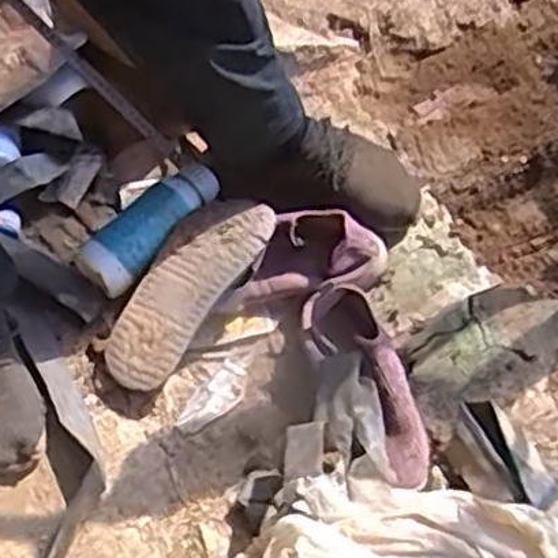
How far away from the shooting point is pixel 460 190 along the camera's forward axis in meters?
1.220

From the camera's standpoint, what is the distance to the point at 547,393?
0.949 meters

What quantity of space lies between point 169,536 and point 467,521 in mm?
310

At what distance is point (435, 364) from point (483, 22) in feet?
2.020

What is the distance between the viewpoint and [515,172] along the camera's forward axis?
1.244 metres

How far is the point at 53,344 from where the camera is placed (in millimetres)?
989

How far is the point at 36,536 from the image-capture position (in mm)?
872

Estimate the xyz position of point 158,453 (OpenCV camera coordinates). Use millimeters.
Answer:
(-131, 189, 943)

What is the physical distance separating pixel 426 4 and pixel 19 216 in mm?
682

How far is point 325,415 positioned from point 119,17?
1.461ft

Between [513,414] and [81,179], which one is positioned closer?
[513,414]

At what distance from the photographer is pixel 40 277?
1.011 metres

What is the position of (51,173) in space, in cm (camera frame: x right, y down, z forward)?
(-28.1, -12.9, 106.3)

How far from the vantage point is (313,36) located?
47.51 inches

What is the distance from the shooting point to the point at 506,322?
3.264ft

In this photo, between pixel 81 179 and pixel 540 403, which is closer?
pixel 540 403

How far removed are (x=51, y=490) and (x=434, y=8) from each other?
0.891 metres

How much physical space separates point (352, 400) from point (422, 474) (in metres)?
0.099

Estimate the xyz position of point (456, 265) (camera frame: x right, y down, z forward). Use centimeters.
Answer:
(20.4, -1.6, 105.1)

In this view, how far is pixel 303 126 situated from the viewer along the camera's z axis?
0.993m
